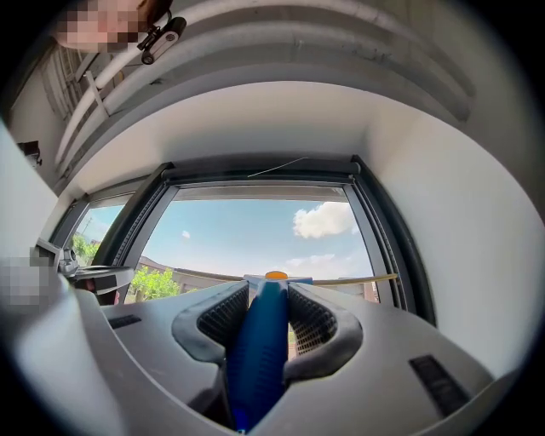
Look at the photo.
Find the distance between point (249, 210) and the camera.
50.9 cm.
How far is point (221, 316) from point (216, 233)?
41.8 cm.
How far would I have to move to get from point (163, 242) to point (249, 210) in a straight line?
36.8 cm.
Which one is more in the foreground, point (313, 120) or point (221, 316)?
Point (221, 316).
